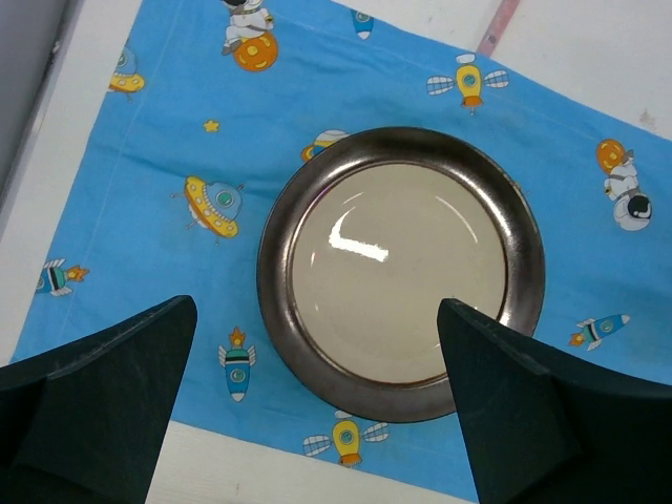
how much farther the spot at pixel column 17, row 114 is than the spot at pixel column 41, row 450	25.6 centimetres
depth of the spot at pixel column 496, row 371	9.7 centimetres
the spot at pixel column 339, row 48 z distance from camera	33.0 centimetres
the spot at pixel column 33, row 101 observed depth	32.8 centimetres
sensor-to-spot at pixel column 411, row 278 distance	32.6 centimetres
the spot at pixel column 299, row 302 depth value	31.1 centimetres
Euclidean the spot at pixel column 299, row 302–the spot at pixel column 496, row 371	22.3 centimetres
